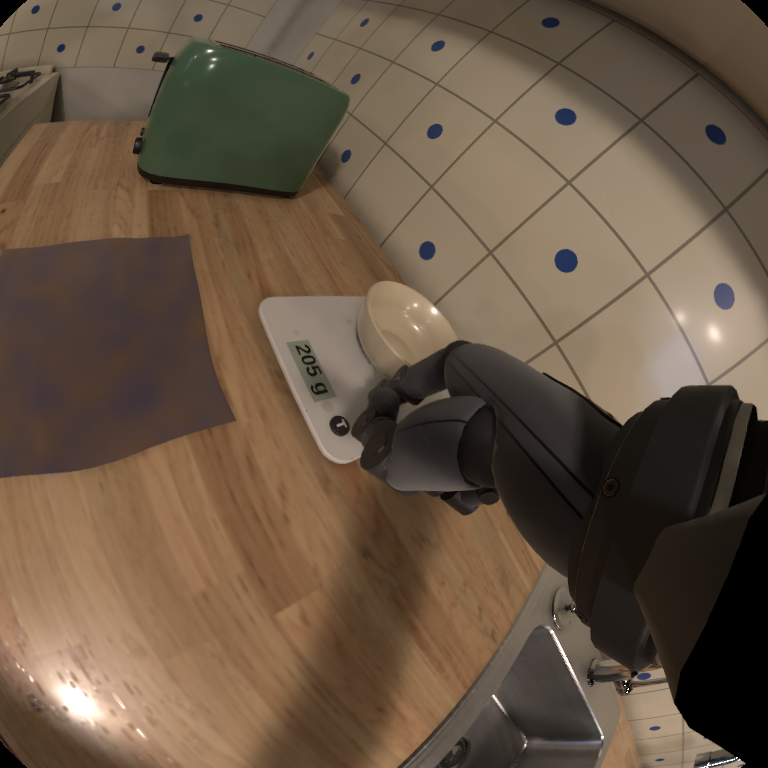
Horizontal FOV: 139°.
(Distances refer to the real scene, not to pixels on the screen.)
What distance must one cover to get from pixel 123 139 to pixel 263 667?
67.0cm

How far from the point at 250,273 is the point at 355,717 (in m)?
0.41

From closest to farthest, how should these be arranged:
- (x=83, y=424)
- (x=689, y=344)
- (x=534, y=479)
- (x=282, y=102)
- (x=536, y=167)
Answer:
(x=534, y=479) → (x=83, y=424) → (x=689, y=344) → (x=282, y=102) → (x=536, y=167)

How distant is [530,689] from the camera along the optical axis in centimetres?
30.5

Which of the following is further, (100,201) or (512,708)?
(512,708)

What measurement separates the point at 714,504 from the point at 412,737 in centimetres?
29.6

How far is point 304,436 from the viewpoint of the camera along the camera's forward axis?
24.9 cm

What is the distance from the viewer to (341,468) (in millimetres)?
255

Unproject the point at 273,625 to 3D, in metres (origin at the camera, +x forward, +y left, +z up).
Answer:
(0.155, 0.072, -0.157)

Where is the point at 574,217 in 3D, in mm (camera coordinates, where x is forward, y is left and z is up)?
(304, -235, 206)

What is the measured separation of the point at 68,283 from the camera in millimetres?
163

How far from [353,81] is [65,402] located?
2.501ft

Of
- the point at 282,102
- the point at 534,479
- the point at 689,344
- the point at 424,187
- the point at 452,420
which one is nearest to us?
the point at 534,479

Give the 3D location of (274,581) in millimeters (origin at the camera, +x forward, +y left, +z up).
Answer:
(174, 73, -132)

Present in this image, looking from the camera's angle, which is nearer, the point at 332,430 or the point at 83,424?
the point at 83,424

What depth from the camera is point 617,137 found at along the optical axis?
22.9 centimetres

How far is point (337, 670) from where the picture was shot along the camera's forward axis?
0.513 ft

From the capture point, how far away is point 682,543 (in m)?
0.02

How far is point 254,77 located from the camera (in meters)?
0.21

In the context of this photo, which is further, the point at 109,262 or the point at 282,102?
the point at 282,102

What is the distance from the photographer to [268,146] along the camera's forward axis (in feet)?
1.02

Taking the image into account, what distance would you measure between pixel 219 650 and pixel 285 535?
0.10 meters

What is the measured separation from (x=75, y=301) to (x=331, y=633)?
1.066 ft
